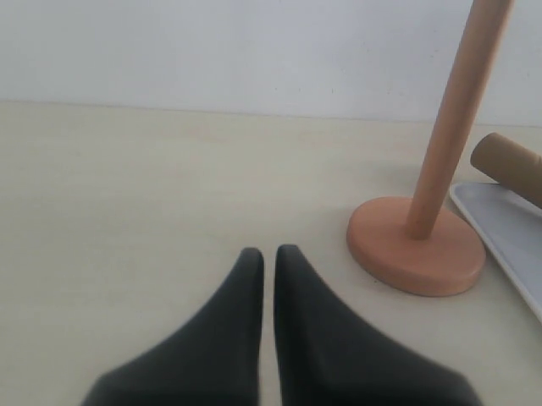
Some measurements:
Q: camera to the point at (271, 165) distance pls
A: 52.6cm.
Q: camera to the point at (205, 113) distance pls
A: 65.6cm.
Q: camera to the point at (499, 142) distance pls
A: 47.1cm.
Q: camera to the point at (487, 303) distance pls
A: 34.4cm.
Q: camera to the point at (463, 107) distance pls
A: 31.1cm.
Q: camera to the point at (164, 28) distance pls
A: 58.8cm.
